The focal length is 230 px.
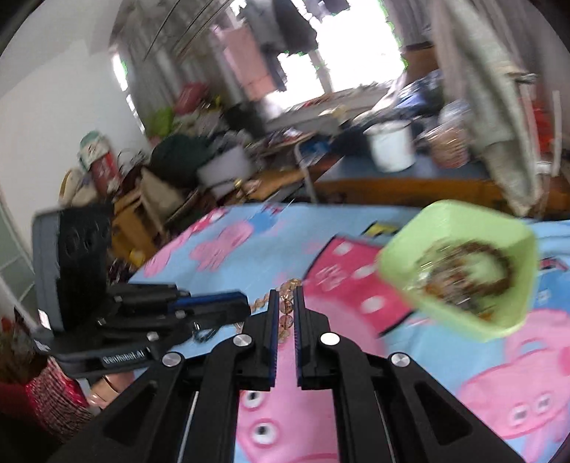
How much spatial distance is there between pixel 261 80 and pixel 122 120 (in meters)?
1.469

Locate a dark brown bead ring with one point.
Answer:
(469, 273)

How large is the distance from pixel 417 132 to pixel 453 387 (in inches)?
22.75

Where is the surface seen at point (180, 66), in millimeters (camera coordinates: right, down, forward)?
(-1281, -2053, 2021)

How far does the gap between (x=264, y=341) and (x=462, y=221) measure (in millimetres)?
305

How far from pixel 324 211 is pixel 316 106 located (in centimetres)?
169.0

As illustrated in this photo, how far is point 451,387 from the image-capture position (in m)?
0.121

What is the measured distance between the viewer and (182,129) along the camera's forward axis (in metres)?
2.040

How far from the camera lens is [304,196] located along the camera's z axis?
180.7 centimetres

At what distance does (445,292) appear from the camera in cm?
19.5

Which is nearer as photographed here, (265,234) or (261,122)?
(265,234)

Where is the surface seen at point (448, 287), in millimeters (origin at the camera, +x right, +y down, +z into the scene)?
(180, 60, 196)

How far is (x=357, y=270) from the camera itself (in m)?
0.296

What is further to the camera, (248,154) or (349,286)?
(248,154)

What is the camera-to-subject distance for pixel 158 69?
1826 millimetres

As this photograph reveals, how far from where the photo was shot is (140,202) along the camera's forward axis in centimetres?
138.8

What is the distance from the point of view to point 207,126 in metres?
2.197

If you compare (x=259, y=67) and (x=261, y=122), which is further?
(x=261, y=122)
